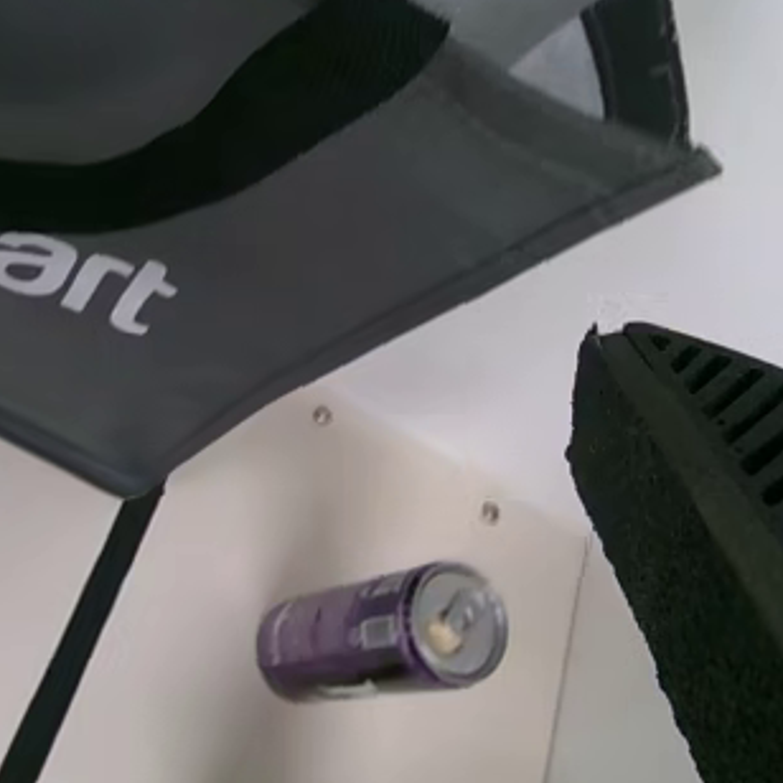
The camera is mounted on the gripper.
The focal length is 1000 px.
(1) Quick check: width of the purple can at [423, 629] in mm? No need to be exact.
Solution: About 52 millimetres
(2) How far away does the bag at [52, 36] sit from the point where this was shot in mm? No need to be exact.
Solution: About 258 millimetres
